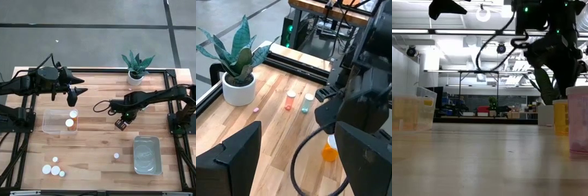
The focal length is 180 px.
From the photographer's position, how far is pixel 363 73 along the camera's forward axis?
0.252 meters

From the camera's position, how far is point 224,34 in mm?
2574

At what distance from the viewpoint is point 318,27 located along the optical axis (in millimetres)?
2672

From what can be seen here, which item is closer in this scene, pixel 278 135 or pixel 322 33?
pixel 278 135

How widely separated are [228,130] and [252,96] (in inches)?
5.16

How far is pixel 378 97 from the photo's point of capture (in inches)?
8.59

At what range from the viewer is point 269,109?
0.546 m

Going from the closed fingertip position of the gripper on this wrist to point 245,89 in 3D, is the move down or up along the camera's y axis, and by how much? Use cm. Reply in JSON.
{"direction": "up", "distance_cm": 4.5}

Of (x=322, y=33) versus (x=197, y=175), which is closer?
(x=197, y=175)

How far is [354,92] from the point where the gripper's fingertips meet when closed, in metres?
0.147

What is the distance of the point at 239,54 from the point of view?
1.252ft

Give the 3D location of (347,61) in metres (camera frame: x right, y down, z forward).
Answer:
(0.178, -0.122, 0.604)

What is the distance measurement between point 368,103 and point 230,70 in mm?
354

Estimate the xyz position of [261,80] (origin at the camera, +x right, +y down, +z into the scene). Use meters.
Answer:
(-0.121, -0.064, 0.642)

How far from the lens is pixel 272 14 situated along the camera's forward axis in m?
3.444

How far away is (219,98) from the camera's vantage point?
53.6 cm

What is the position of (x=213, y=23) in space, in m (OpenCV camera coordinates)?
(-1.293, -1.194, 2.763)

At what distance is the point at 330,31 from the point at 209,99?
8.085 feet

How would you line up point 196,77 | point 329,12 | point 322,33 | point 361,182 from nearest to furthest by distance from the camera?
point 361,182 → point 329,12 → point 196,77 → point 322,33

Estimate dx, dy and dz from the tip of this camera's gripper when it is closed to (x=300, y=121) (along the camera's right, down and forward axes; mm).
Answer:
(14, 50, 427)

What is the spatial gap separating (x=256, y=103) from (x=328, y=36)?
7.754ft

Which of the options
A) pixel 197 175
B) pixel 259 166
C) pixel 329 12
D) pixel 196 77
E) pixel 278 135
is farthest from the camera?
pixel 196 77

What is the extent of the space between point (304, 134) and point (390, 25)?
352mm

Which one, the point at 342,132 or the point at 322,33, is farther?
the point at 322,33

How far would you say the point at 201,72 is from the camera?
1.889 meters

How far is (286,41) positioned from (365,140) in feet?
7.405

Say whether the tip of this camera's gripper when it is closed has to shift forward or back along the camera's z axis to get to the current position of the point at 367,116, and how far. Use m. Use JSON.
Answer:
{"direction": "forward", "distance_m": 0.123}
